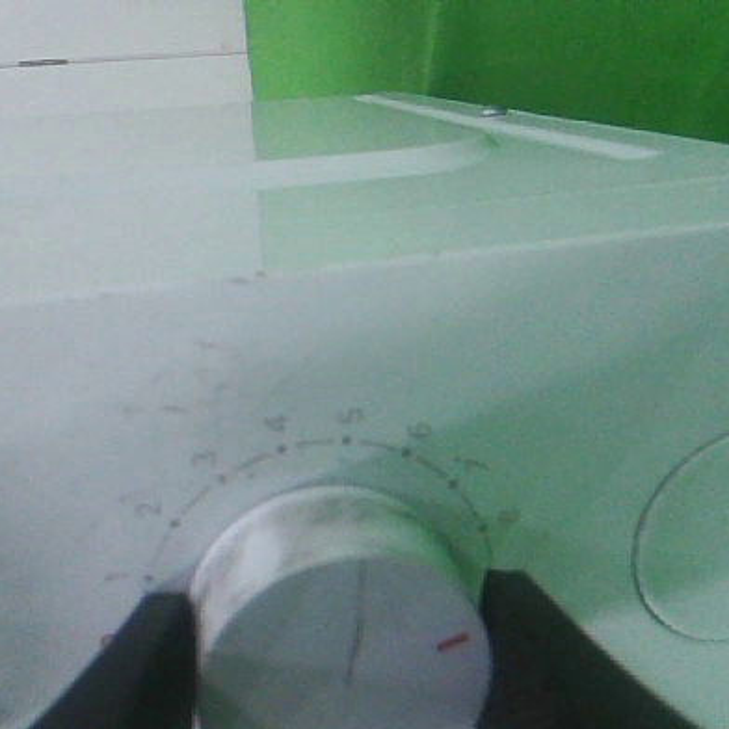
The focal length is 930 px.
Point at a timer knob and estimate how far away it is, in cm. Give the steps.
Pixel: (343, 633)
Endpoints: (201, 652), (483, 635)
Apparent size = √((483 - 201)² + (652 - 635)²) = 283 px
True size ≈ 3.3 cm
Distance from the camera = focal length × true size / apparent size = 930 × 3.3 / 283 = 10.8 cm
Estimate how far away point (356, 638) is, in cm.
10.8
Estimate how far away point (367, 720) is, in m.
0.112
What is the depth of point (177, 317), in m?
0.110
